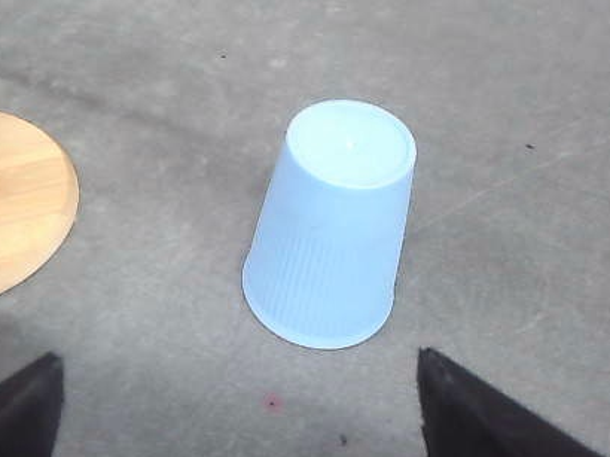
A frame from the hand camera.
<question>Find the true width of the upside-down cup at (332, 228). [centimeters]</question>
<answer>Around 7 cm across.</answer>
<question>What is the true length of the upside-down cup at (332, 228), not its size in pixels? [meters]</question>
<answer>0.13 m or so.</answer>
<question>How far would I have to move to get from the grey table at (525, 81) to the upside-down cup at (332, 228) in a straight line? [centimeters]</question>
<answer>My estimate is 29 cm.</answer>
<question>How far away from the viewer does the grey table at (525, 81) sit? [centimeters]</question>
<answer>The camera is 50 cm from the grey table at (525, 81).</answer>
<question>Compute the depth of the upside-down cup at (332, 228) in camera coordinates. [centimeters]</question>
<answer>Estimated at 29 cm.</answer>
